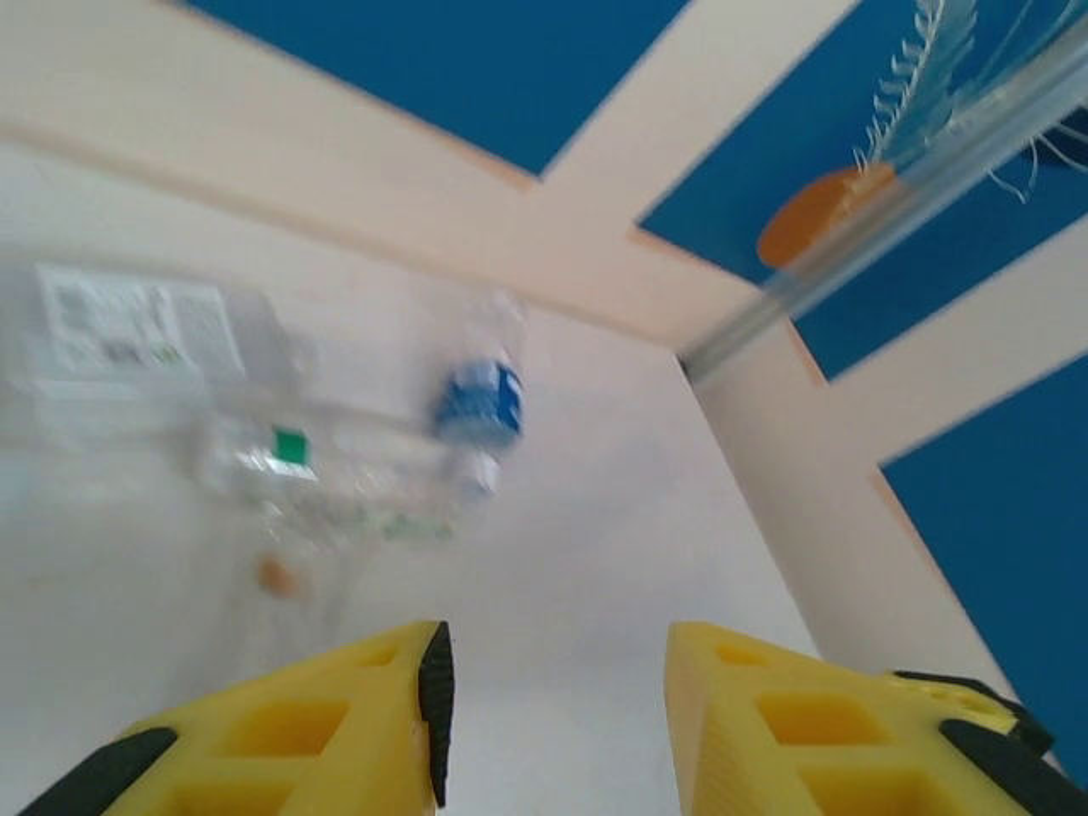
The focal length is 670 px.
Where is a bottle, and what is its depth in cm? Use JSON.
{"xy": [478, 415], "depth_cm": 47.0}
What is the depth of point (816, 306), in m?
0.809
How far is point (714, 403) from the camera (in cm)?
89.2
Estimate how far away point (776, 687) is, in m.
0.070
